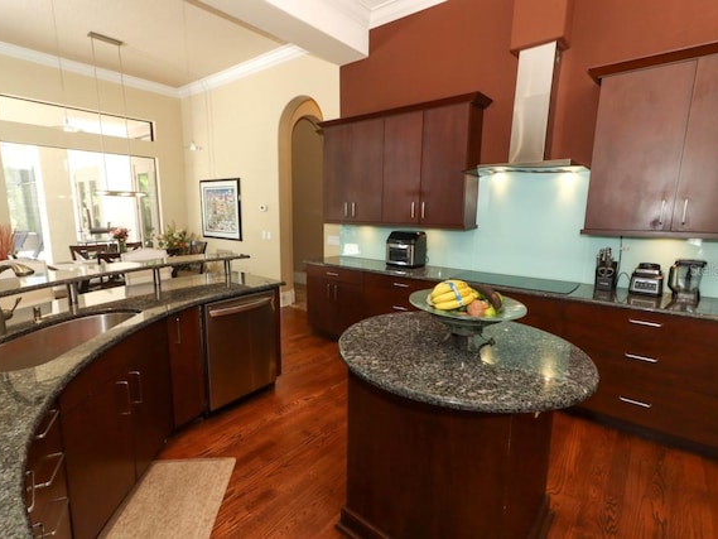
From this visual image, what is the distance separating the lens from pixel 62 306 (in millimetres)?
2112

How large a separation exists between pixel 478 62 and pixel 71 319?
11.8ft

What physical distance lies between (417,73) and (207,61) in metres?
3.13

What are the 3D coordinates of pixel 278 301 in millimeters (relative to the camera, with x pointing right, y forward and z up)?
(-644, 2941, -249)

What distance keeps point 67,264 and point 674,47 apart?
567 centimetres

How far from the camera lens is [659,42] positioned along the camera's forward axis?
2.57 meters

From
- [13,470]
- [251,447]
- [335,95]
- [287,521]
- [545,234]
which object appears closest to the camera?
[13,470]

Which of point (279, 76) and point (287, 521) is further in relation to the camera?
point (279, 76)

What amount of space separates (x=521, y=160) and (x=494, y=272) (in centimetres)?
103

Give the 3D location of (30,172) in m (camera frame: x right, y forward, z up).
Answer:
(-4.38, 4.85, 1.30)

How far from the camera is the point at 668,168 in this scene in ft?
7.92

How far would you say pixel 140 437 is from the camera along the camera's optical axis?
6.39 feet

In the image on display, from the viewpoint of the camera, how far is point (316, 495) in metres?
1.98

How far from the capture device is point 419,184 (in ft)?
11.4

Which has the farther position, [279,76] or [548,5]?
[279,76]

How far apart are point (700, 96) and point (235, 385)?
3521 mm

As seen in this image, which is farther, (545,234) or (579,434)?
(545,234)

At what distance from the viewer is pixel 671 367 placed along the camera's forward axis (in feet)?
7.54

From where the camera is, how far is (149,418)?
205 centimetres

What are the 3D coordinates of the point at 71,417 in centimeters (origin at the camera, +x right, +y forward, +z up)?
(-109, 139, -56)

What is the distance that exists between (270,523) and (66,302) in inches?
68.0

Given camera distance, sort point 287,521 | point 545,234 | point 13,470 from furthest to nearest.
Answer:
point 545,234 → point 287,521 → point 13,470

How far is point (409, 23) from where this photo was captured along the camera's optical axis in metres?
3.63
